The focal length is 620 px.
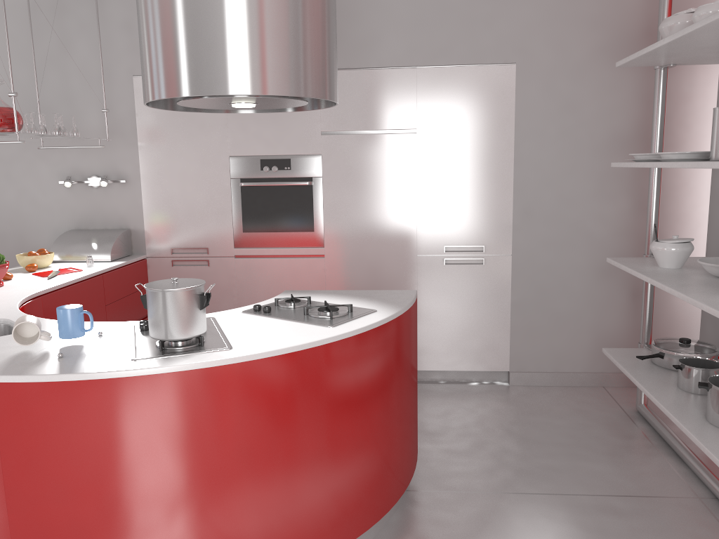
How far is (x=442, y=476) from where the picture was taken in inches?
115

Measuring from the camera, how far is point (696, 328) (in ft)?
12.9

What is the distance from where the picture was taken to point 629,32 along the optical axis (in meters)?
3.68

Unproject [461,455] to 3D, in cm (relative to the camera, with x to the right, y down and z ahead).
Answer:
(51, 93, 312)

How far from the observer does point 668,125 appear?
3.75 metres

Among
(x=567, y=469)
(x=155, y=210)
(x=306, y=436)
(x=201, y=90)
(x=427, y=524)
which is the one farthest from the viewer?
(x=155, y=210)

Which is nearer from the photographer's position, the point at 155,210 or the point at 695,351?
the point at 695,351

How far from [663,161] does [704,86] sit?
1.34 m

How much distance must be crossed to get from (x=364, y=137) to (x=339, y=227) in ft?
1.95

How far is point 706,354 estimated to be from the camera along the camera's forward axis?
119 inches

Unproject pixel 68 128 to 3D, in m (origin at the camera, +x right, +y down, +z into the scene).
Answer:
(-1.90, -0.92, 4.06)

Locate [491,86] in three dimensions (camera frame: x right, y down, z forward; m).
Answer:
(0.81, -1.11, 3.79)

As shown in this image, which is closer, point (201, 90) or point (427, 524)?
point (201, 90)

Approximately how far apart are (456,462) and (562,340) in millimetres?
1370

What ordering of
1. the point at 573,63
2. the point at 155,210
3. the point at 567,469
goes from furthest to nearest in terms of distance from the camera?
the point at 155,210 → the point at 573,63 → the point at 567,469

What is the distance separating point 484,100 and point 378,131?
67cm

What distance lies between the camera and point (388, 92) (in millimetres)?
3852

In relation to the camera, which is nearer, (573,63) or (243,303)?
(573,63)

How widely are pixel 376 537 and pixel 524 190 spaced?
232 centimetres

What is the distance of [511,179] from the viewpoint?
3.87 metres

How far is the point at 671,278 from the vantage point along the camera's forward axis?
2757mm

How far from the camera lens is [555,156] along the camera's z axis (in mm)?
3829

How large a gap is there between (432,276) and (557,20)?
1708 millimetres
